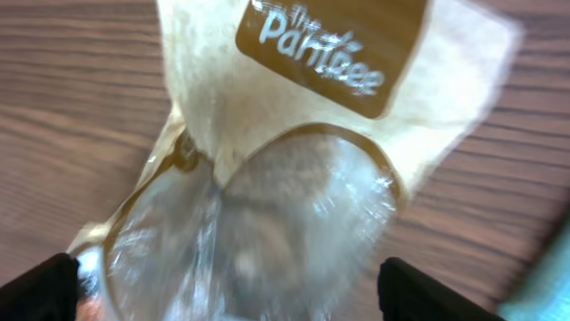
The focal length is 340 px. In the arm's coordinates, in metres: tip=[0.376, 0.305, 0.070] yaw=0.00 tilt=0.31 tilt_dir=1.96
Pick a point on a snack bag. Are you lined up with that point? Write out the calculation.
Snack bag: pixel (336, 63)
Going straight down, the gripper lands at: (251, 215)
Offset right in the image: about 0.033 m
Offset up in the image: about 0.063 m
Image right, in the arm's axes = (cos(yaw), sin(yaw)) = (cos(0.00), sin(0.00)) = (1.000, 0.000)
Image up, in the arm's axes = (-sin(yaw), cos(yaw)) = (0.000, 1.000)
Move = offset right * image right + offset up * image up = 0.033 * (1.000, 0.000) + 0.063 * (0.000, 1.000) = (0.033, 0.063) m
Goal = tip + move = (0.376, 0.305) + (0.033, 0.063) = (0.409, 0.368) m
Length of the move = sqrt(0.033^2 + 0.063^2) = 0.071 m
Lined up (within 0.02 m)? 0.071 >= 0.02, so no
